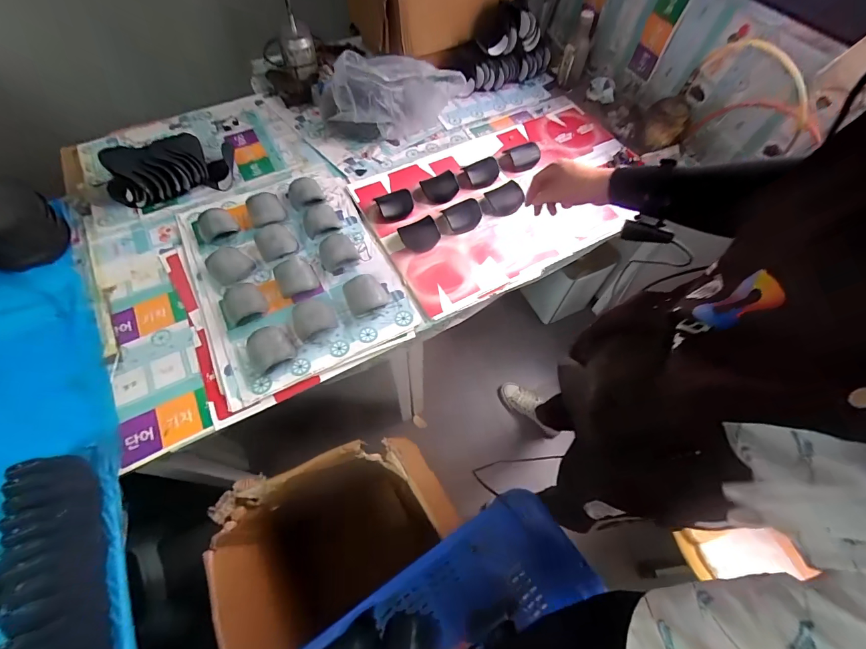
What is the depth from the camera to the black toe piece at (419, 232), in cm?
92.0
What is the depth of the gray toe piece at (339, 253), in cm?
88.5
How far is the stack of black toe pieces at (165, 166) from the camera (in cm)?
97.1
